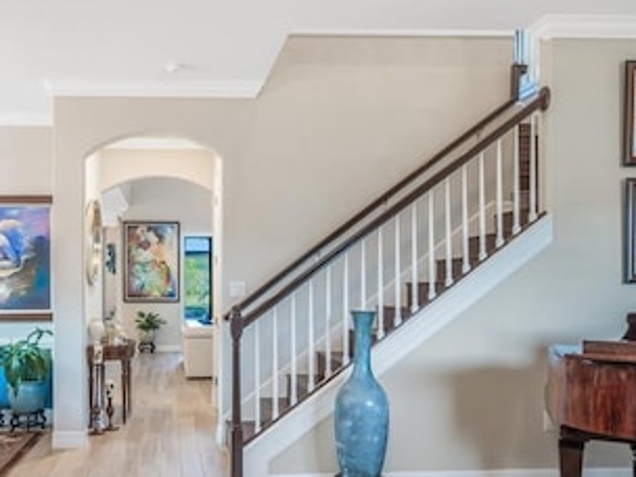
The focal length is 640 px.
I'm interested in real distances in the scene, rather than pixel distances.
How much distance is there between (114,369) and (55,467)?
2731mm

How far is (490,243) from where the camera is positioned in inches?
188

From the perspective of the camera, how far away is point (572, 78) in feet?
15.4

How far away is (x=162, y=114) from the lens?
4.95 m

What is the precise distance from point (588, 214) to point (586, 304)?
1.92 feet

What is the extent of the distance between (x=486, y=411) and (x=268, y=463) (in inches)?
57.8

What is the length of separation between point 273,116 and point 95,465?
9.82ft

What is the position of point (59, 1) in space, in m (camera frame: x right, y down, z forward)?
(-1.46, -1.33, 3.54)

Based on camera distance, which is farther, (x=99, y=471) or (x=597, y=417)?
(x=99, y=471)

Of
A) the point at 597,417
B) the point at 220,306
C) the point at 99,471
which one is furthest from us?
the point at 220,306

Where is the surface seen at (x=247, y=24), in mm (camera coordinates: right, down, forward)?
(-455, -1281, 4011)

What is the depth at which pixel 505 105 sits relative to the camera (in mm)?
5384

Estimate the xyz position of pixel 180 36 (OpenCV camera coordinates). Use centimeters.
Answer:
(-89, -127, 410)

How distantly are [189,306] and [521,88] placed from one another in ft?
27.0

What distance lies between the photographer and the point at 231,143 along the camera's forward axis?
504 centimetres

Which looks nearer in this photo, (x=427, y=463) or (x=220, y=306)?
(x=427, y=463)

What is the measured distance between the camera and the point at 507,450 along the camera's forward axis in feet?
14.3

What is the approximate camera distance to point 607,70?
4746mm

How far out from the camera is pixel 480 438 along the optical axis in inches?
170

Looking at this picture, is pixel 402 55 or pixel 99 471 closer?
pixel 99 471

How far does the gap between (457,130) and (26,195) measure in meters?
3.81

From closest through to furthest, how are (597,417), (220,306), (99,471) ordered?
(597,417) → (99,471) → (220,306)

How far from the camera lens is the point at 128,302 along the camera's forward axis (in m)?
11.9
